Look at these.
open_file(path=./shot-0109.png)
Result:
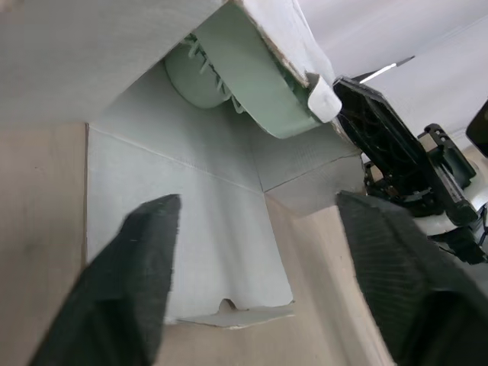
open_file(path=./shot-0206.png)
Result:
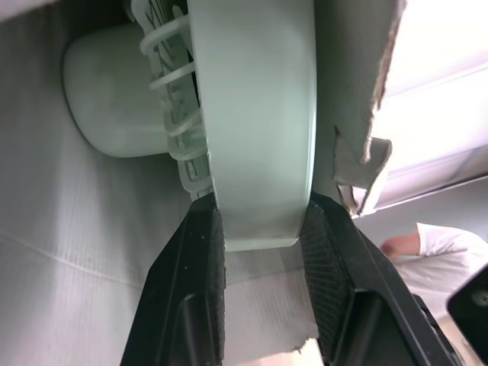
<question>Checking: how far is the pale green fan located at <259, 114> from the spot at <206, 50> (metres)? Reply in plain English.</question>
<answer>The Euclidean distance from the pale green fan located at <259, 114> to the spot at <206, 50> measures 0.018 m.</answer>
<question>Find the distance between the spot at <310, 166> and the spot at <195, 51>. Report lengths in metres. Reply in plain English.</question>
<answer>The actual distance between the spot at <310, 166> and the spot at <195, 51> is close to 0.037 m.</answer>
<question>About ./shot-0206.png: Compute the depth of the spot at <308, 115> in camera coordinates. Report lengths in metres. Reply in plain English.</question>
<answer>The spot at <308, 115> appears at a camera distance of 0.068 m.</answer>
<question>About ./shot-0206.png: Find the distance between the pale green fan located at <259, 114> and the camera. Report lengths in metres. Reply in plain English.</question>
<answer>The camera is separated from the pale green fan located at <259, 114> by 0.068 m.</answer>
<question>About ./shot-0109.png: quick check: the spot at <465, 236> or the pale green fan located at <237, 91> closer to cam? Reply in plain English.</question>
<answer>Checking the spot at <465, 236> against the pale green fan located at <237, 91>, the one with less depth is the pale green fan located at <237, 91>.</answer>
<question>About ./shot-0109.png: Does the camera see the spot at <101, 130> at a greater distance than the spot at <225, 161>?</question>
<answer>no</answer>
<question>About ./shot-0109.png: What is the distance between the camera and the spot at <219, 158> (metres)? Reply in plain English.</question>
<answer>The spot at <219, 158> appears at a camera distance of 0.207 m.</answer>
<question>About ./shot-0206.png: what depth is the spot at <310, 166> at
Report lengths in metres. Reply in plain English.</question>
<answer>From the lens, the spot at <310, 166> is about 0.074 m away.</answer>
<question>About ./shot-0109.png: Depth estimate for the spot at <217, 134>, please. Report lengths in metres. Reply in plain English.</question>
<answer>From where the picture was taken, the spot at <217, 134> is about 0.217 m away.</answer>
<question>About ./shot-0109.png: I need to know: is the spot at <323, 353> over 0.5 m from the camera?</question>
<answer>no</answer>
